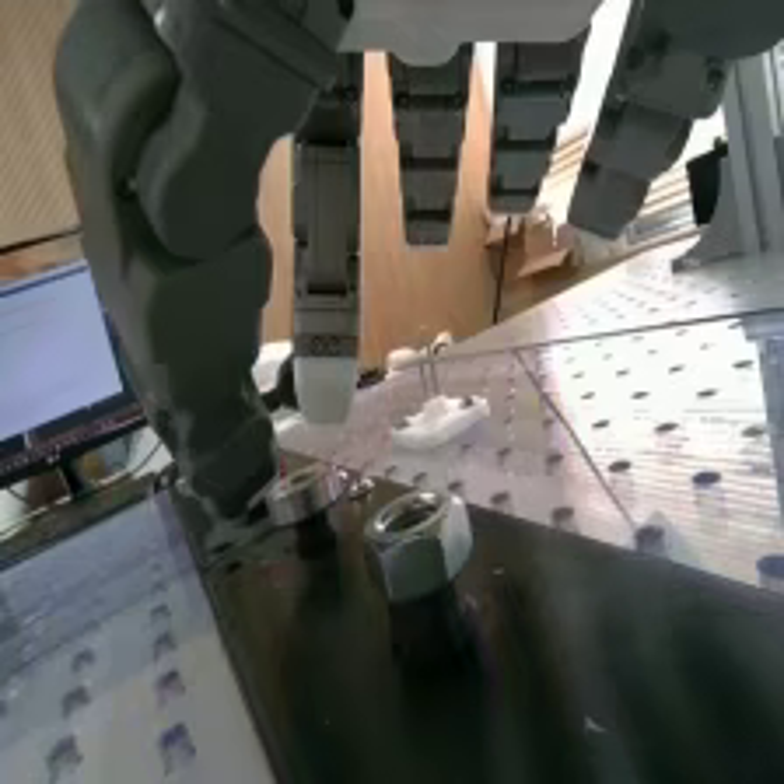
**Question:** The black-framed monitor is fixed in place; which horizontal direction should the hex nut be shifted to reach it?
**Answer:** left

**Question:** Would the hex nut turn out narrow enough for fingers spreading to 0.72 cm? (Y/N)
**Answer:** N.

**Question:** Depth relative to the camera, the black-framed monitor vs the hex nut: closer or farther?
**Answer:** farther

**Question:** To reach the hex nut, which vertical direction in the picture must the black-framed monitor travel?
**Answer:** down

